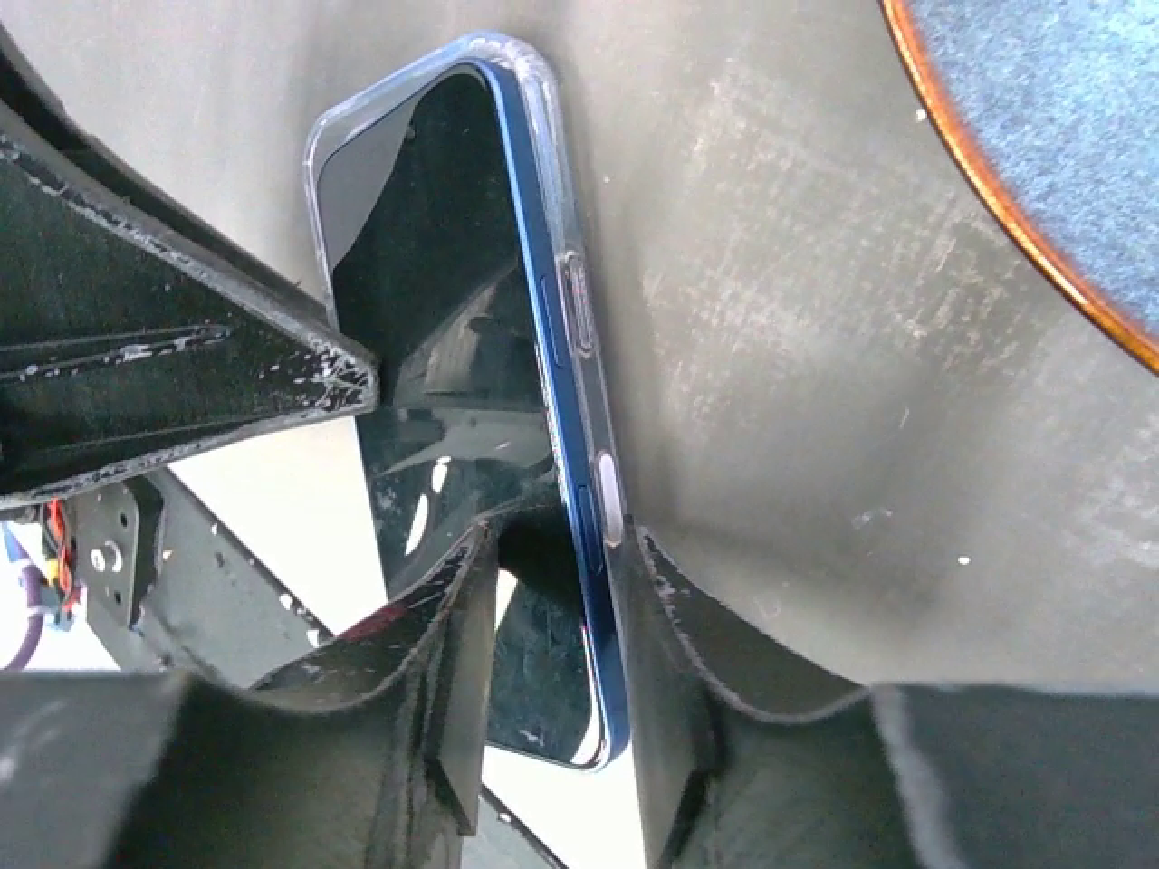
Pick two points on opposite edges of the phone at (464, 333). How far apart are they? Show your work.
True size ≈ 15.6 cm
Endpoints: (417, 62), (537, 754)
Size in the image = √((537 − 417)² + (754 − 62)²) = 702 px
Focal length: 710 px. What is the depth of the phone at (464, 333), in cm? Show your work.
Depth = focal length × true size / size in the image = 710 × 15.6 / 702 = 15.8 cm
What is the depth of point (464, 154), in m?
0.14
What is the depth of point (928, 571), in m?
0.12
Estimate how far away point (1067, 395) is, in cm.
10.5
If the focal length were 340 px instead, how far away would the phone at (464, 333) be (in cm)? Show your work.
Depth = focal length × true size / size in the image = 340 × 15.6 / 702 = 7.6 cm
